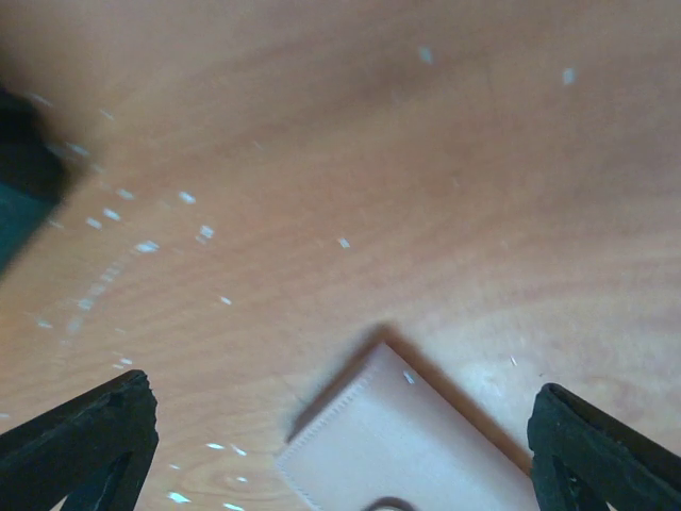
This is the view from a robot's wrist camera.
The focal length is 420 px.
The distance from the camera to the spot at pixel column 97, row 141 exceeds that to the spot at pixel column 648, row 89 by 6.5 centimeters.
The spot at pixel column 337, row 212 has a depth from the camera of 16.8 centimeters.
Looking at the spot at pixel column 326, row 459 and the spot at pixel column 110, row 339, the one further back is the spot at pixel column 110, row 339.
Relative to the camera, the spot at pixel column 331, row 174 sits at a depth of 16.5 centimeters.
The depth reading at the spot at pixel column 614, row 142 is 13.5 centimeters.
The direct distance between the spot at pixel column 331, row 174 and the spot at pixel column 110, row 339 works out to 15.0 centimeters.
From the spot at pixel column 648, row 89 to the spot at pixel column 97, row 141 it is 22.2 centimeters.
